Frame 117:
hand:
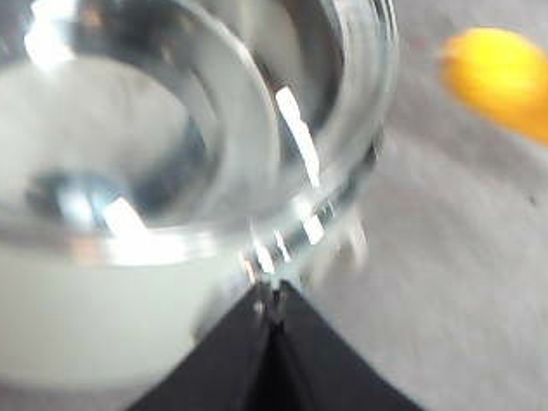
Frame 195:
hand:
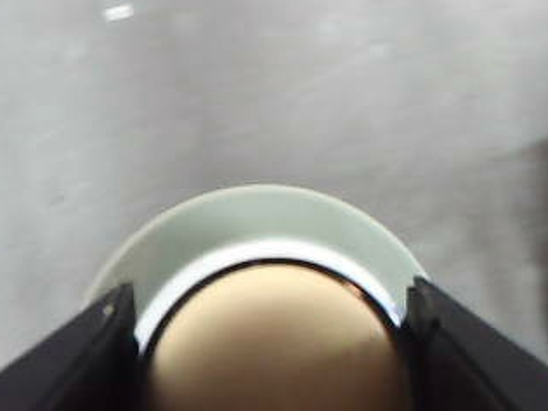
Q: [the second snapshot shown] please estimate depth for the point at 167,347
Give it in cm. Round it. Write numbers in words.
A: Eleven centimetres
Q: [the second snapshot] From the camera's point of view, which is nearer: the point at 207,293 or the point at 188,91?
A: The point at 207,293
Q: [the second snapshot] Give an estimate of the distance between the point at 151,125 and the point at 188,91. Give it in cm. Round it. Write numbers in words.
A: Three centimetres
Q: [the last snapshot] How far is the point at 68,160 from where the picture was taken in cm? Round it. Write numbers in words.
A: Forty-three centimetres
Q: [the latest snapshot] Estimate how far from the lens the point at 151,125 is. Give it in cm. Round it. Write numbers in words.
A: Forty-four centimetres
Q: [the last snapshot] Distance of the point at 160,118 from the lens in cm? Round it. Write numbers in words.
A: Forty-four centimetres
